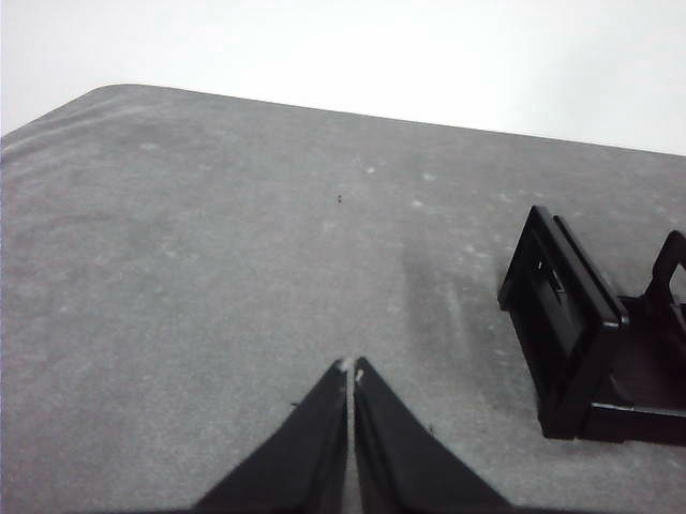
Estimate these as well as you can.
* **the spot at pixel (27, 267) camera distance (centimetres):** 33
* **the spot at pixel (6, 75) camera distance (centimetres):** 70
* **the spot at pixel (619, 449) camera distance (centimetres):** 26
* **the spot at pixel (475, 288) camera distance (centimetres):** 37
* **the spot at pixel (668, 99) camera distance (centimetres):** 67
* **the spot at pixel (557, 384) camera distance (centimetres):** 26
